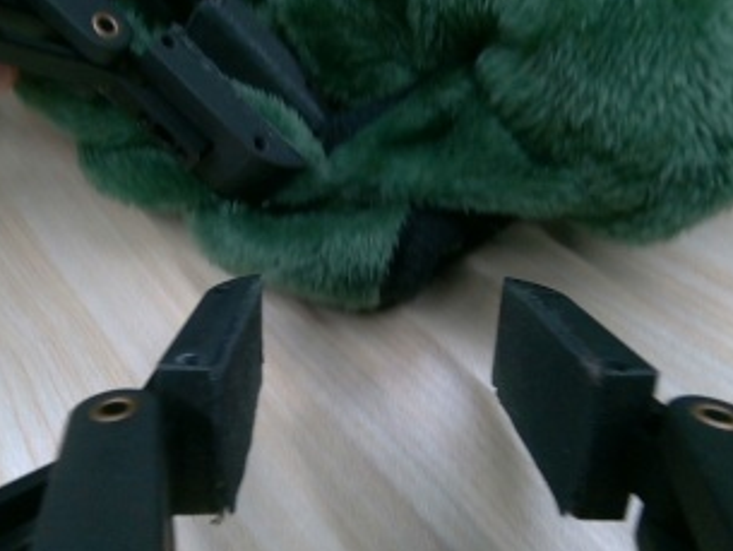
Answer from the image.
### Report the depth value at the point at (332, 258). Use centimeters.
approximately 12 centimeters

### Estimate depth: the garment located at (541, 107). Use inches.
approximately 4 inches

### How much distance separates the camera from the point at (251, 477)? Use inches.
approximately 4 inches

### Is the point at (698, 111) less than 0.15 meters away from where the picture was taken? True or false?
true

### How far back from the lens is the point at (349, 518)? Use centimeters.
approximately 11 centimeters

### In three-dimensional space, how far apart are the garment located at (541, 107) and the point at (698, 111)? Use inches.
approximately 1 inch

